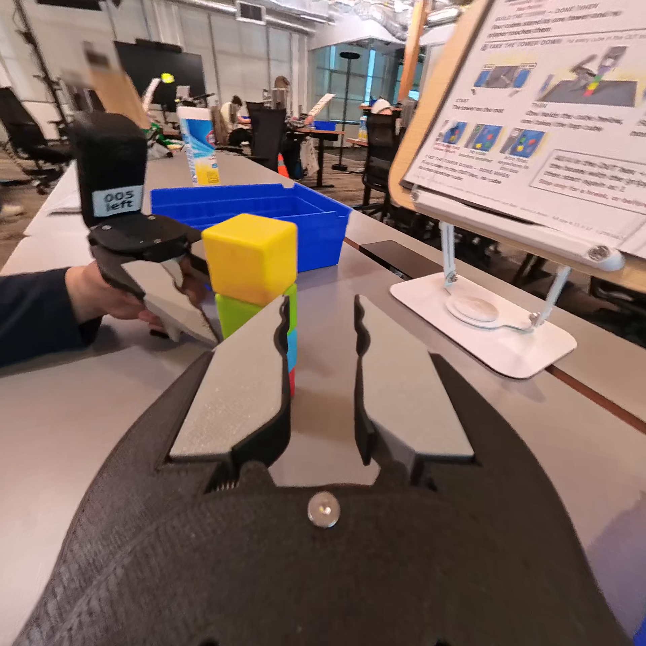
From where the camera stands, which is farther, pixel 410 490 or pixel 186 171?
pixel 186 171

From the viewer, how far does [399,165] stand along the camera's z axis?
0.38 m

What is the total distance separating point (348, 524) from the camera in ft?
0.16

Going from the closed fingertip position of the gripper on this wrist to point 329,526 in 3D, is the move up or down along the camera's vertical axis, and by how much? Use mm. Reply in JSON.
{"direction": "down", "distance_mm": 51}

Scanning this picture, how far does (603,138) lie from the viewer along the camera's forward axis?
230 millimetres

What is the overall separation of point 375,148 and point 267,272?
3.22m

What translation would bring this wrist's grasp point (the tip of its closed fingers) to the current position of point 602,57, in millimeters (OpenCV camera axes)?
(240, -212, 79)

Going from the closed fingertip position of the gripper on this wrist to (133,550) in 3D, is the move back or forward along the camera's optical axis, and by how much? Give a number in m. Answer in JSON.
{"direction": "back", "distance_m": 0.108}

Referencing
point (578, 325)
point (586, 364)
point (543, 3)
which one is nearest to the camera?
point (543, 3)

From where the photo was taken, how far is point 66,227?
562 millimetres

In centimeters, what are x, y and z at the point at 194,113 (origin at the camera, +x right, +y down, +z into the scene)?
(-36.0, -58.5, 75.8)

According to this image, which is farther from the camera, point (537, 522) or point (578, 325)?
point (578, 325)

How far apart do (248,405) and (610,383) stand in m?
0.43

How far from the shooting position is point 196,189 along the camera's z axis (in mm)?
495

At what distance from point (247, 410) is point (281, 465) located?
0.17 meters

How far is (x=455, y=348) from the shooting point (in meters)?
0.34

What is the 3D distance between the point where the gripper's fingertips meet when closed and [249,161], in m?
1.54

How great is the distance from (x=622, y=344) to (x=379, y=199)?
14.088 ft

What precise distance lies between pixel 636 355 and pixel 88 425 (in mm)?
630

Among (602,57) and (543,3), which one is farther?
(543,3)

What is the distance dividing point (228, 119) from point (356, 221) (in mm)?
5454

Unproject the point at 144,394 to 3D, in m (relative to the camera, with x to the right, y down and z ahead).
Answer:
(-0.169, 0.068, 0.257)

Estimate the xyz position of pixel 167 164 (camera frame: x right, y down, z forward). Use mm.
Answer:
(-691, -703, 1203)

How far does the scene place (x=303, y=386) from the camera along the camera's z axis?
279 mm

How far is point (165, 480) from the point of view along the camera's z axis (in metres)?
0.06

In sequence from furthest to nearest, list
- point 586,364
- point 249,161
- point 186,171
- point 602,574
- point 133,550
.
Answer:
point 249,161
point 186,171
point 586,364
point 602,574
point 133,550

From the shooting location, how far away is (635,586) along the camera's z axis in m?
0.17
